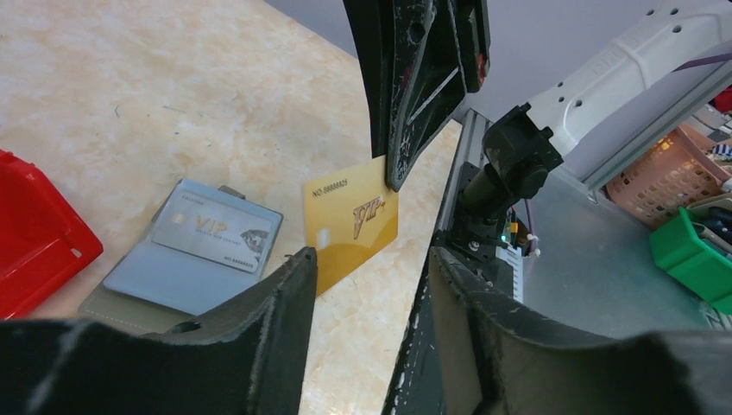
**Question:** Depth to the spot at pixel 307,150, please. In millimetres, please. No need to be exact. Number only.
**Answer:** 468

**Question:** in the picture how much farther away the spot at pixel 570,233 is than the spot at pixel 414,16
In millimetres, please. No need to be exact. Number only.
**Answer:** 442

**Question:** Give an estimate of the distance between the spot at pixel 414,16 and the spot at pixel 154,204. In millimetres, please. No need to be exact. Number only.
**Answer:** 277

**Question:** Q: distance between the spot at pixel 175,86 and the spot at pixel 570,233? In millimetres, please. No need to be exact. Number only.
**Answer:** 620

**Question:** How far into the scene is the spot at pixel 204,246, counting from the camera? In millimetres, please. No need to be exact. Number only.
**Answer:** 312

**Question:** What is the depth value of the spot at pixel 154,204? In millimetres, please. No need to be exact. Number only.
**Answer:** 330

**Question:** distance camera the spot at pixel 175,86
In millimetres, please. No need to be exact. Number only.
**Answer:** 437

